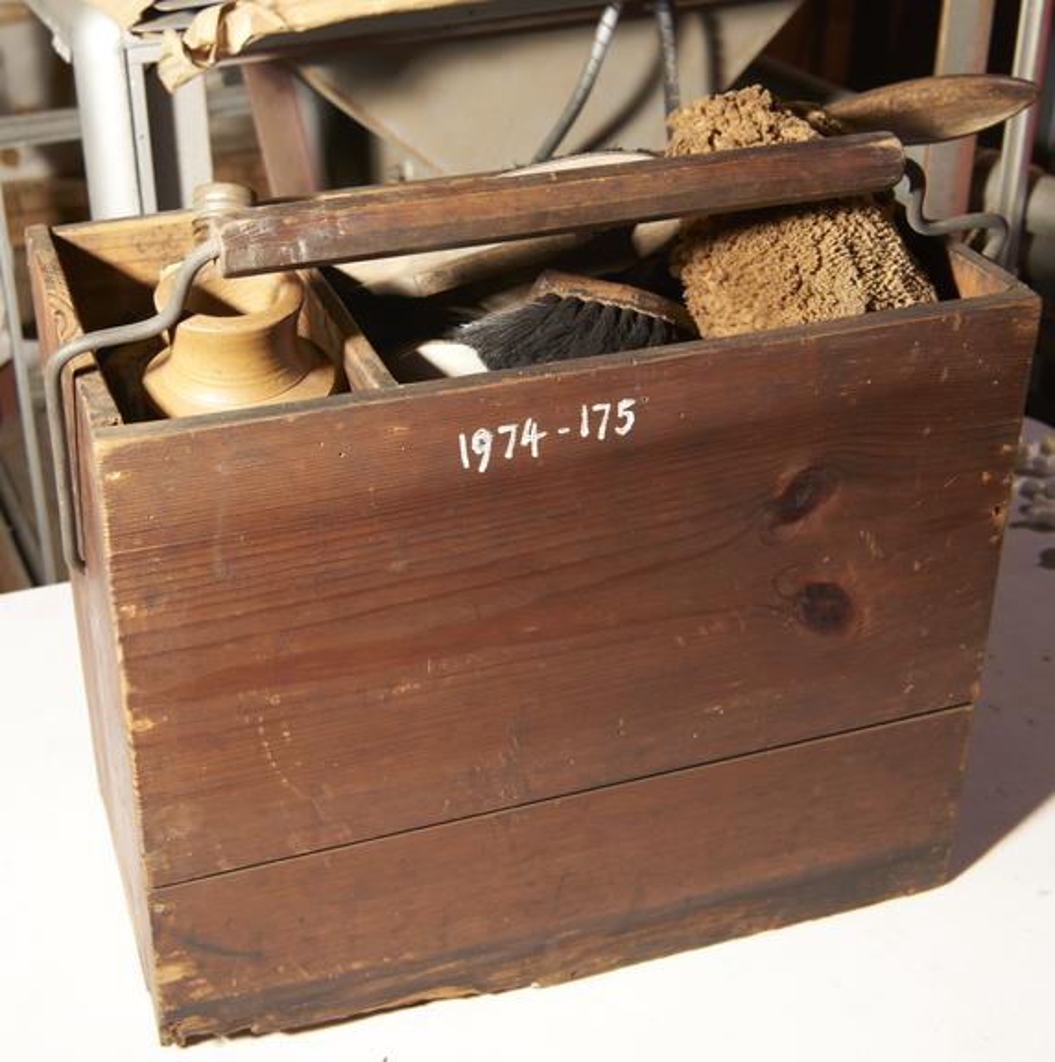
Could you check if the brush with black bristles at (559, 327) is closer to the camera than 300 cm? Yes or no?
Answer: Yes
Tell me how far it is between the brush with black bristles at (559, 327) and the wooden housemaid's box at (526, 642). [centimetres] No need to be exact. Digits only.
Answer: 14
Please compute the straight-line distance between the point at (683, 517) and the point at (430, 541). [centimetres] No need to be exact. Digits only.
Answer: 11
